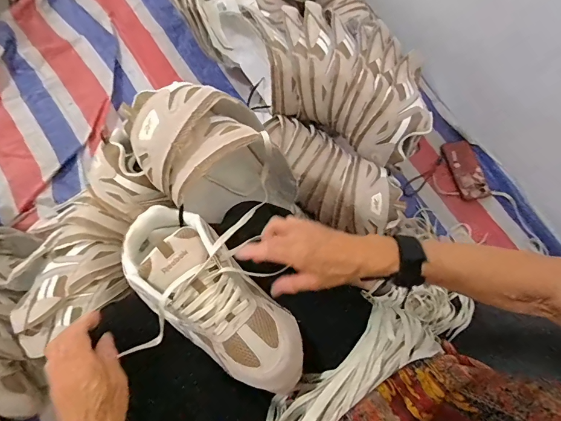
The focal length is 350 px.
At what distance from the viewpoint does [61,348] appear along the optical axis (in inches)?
12.97

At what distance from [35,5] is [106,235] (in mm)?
893

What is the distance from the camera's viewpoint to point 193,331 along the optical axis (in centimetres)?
41.1

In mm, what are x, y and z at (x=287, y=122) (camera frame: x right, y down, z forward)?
(15, -185, 735)

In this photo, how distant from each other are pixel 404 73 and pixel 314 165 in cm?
23.2

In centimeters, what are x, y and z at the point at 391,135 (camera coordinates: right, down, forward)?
(19.1, -12.9, 60.3)

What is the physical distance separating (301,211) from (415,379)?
395mm

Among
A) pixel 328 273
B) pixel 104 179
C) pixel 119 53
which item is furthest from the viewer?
pixel 119 53

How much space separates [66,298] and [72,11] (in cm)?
91.2

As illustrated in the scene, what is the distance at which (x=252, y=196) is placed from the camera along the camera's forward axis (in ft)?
1.92

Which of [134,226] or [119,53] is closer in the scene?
[134,226]

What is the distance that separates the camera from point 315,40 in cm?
65.6

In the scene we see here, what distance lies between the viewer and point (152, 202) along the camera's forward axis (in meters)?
0.50

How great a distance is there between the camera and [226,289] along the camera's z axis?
0.40m

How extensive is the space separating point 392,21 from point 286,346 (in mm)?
980

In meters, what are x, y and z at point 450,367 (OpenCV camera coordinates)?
(0.183, 0.169, 0.375)

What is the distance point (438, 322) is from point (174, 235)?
0.56 metres

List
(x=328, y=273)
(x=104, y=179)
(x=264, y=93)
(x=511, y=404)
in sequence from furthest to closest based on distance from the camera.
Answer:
(x=264, y=93)
(x=104, y=179)
(x=328, y=273)
(x=511, y=404)

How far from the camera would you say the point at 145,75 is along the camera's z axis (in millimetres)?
938

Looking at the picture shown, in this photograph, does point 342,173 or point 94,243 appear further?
point 342,173

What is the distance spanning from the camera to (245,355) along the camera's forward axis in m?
0.39

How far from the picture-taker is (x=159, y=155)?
429mm

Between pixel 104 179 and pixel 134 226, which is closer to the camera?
pixel 134 226
